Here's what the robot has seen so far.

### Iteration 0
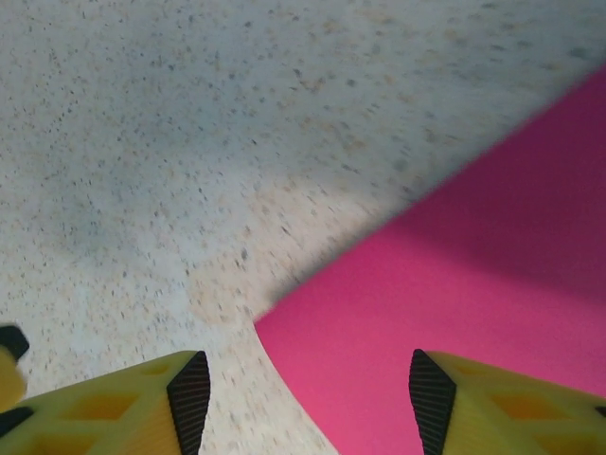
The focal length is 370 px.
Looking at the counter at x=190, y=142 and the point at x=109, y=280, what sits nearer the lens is the counter at x=190, y=142.
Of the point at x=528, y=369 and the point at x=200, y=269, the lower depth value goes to the point at x=528, y=369.

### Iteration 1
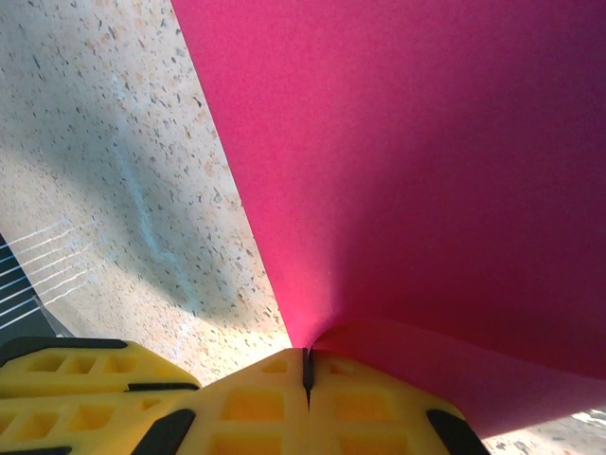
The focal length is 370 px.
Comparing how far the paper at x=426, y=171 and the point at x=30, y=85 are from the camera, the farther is the point at x=30, y=85.
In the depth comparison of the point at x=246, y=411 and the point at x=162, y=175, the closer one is the point at x=246, y=411.
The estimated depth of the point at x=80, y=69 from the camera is 5.2 inches.
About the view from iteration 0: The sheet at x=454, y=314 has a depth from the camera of 5.4 inches.

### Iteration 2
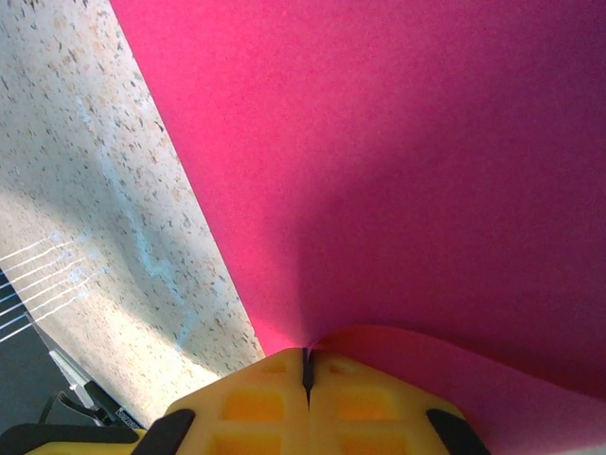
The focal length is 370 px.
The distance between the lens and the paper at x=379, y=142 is 2.2 inches.
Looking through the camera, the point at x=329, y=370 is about 3.1 inches away.
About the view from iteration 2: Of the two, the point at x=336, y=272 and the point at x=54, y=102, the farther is the point at x=54, y=102.

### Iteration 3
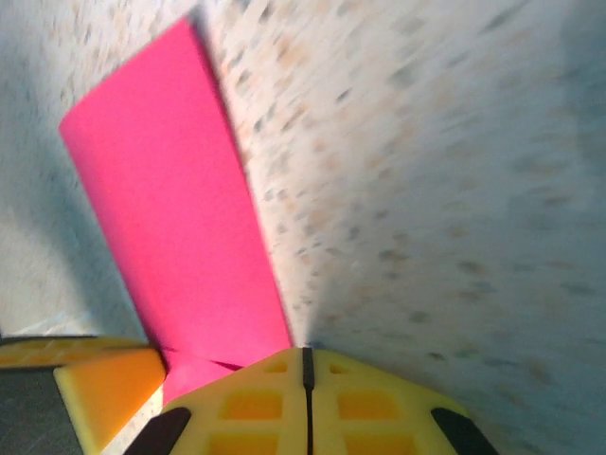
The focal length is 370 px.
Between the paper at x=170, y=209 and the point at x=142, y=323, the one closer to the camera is the paper at x=170, y=209.
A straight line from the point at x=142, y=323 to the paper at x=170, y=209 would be 2.8 inches long.
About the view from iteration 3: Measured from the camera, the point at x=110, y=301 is 7.2 inches away.
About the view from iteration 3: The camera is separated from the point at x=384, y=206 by 2.7 inches.
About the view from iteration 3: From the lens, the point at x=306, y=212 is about 3.2 inches away.
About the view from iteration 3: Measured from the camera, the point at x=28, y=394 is 4.8 inches away.
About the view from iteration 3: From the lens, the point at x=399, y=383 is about 2.8 inches away.
